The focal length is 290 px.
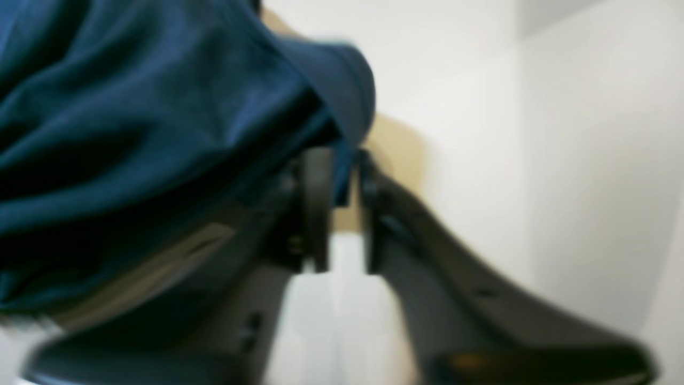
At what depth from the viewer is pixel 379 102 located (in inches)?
6.80

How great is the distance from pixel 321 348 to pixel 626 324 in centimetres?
16.6

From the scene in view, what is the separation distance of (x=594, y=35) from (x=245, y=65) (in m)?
0.21

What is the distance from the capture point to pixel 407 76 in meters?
0.17

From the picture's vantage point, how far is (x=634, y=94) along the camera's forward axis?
171 mm

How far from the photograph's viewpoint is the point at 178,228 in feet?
0.49

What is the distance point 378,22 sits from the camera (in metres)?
0.18

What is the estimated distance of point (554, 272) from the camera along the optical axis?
6.33 inches

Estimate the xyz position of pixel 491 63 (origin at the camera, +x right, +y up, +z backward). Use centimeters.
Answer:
(9.0, 7.8, -17.5)

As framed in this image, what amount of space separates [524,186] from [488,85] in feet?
0.21

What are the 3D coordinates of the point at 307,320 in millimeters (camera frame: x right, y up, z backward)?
(-19, -68, -156)

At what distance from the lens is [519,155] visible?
168 mm

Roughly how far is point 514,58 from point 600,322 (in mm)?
157

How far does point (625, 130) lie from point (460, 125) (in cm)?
9.7

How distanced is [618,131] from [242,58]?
219mm

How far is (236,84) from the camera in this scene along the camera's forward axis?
157 mm

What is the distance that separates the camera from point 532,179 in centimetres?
16.7

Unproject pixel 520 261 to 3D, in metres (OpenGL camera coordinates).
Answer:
(0.098, -0.038, -0.162)
